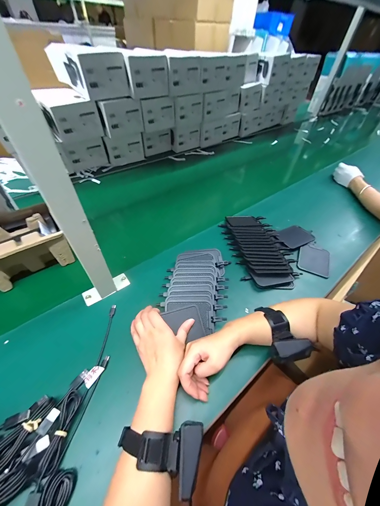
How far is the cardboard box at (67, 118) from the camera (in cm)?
72.0
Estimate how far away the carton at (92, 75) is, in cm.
72.6
